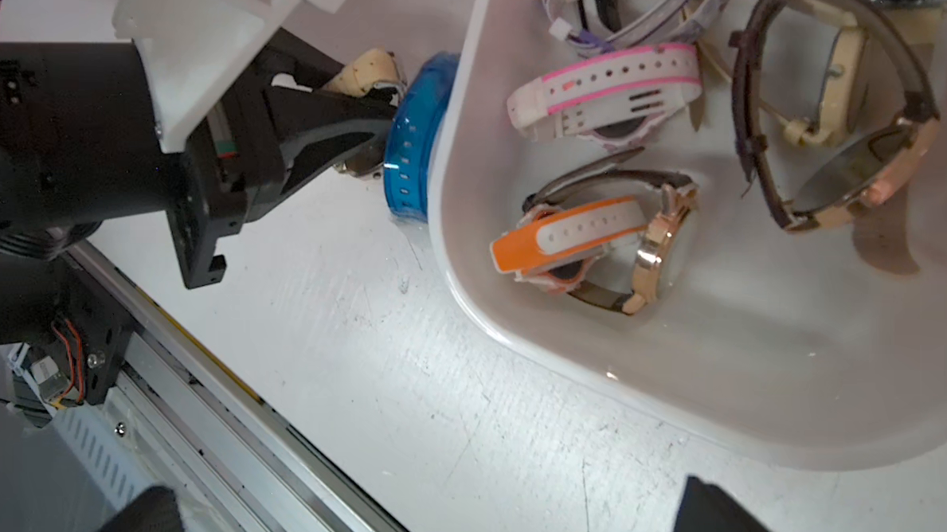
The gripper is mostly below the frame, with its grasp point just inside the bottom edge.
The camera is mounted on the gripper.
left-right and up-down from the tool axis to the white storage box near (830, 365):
right: 130 mm / down: 35 mm
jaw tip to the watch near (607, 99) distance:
151 mm
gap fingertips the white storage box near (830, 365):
155 mm
